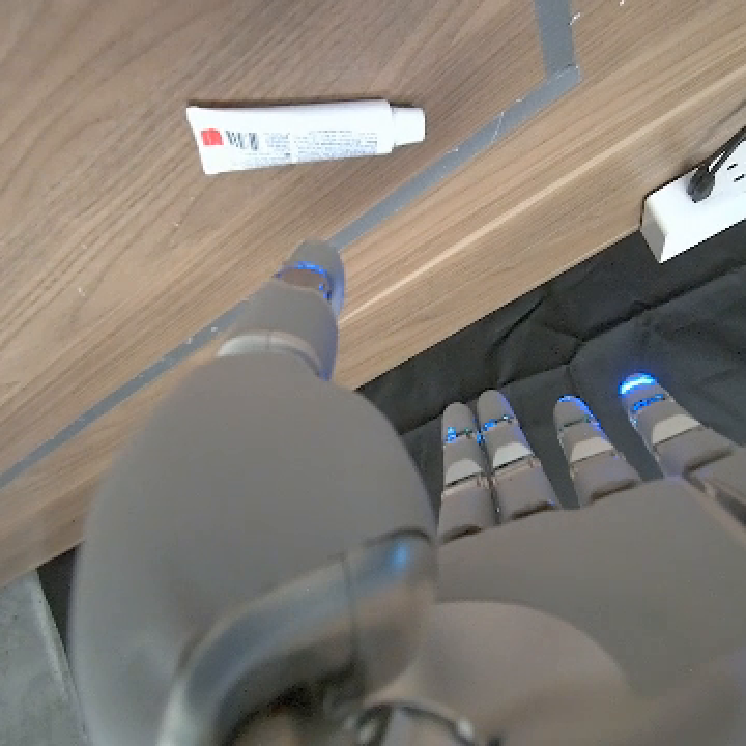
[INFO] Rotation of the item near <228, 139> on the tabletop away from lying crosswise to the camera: 0 degrees
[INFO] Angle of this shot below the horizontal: 20 degrees
